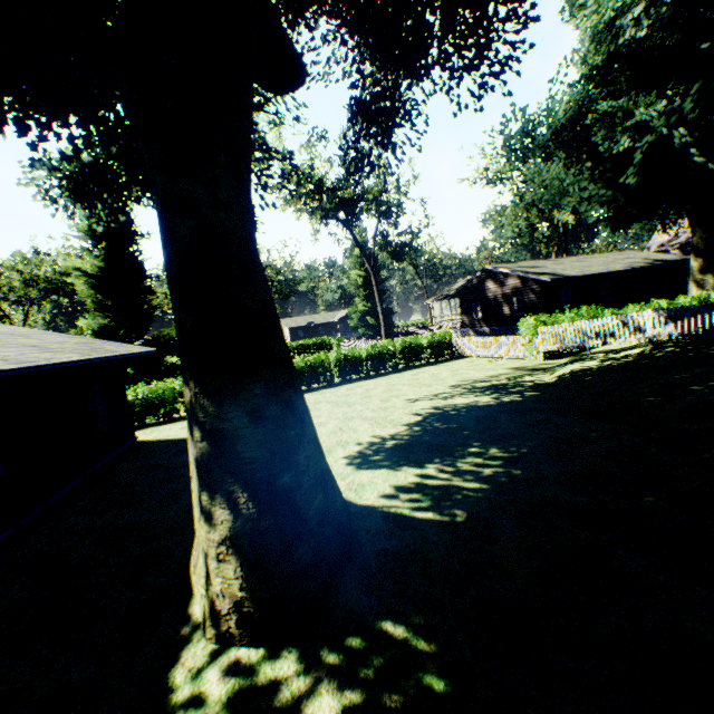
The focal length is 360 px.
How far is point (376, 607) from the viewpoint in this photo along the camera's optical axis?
4375 mm

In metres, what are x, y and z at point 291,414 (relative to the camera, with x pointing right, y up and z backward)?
(-0.93, -0.82, -5.07)

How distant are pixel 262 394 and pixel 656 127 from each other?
24.7 metres

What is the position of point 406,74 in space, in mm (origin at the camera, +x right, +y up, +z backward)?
(2028, 11555, -14586)

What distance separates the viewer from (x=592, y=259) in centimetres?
3512

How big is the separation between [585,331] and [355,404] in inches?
425

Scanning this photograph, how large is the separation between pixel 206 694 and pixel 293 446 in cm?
263

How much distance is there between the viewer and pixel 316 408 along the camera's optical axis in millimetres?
15609

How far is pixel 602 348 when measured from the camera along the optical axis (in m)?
17.0

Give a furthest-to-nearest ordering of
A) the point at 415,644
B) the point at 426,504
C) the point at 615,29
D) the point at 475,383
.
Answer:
the point at 615,29, the point at 475,383, the point at 426,504, the point at 415,644

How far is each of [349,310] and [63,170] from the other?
41209mm

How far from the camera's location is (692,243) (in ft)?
86.4

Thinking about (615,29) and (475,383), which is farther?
(615,29)

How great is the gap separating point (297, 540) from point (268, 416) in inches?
63.2

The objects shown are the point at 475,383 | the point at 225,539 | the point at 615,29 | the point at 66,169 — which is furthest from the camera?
the point at 615,29

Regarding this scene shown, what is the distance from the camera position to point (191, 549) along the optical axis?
624 cm

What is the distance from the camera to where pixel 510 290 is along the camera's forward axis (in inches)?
1228

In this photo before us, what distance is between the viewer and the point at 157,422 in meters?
17.9

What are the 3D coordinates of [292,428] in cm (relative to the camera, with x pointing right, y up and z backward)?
(-90, -101, -502)

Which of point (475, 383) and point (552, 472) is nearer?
point (552, 472)

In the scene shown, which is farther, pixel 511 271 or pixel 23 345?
pixel 511 271

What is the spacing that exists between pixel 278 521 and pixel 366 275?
4589 cm

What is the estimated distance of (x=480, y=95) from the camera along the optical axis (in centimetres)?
1182
